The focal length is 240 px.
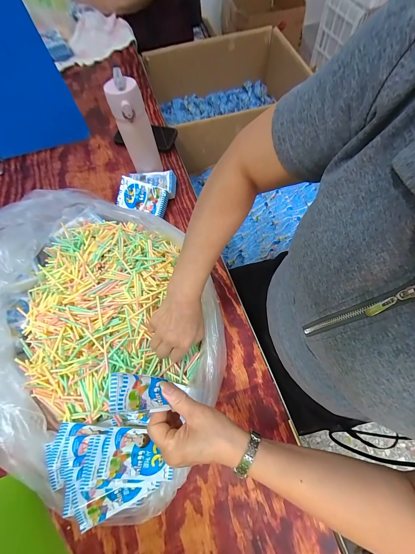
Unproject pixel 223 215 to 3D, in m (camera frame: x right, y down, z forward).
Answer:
(0.023, -0.081, 0.335)

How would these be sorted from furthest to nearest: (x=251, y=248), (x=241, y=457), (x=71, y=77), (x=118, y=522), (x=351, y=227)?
1. (x=71, y=77)
2. (x=251, y=248)
3. (x=118, y=522)
4. (x=241, y=457)
5. (x=351, y=227)

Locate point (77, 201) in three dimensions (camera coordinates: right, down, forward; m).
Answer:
(-0.267, -0.153, 0.533)

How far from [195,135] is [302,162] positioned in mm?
685

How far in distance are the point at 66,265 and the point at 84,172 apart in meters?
0.347

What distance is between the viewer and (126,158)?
71.1cm

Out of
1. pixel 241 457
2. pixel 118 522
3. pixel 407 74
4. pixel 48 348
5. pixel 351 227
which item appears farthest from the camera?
pixel 48 348

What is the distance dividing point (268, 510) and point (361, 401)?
28.0 centimetres

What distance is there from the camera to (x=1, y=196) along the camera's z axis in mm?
673

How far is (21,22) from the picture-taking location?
1.911 feet

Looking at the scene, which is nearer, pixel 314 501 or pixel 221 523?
pixel 314 501

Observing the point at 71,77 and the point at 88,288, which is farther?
the point at 71,77

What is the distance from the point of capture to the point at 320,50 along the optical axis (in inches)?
67.15

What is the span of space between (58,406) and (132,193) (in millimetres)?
453

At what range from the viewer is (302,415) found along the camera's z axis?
0.401 meters

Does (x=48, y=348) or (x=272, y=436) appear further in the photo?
(x=48, y=348)

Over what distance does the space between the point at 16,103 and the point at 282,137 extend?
0.928 m

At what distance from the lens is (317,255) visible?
22.7cm

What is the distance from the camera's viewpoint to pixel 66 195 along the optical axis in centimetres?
53.1

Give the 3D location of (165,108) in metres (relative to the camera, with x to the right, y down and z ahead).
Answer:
(-0.183, -0.756, 1.184)

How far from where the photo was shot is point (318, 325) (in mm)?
227

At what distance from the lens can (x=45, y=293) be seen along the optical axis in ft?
1.602

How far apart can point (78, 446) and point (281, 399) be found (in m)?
0.327
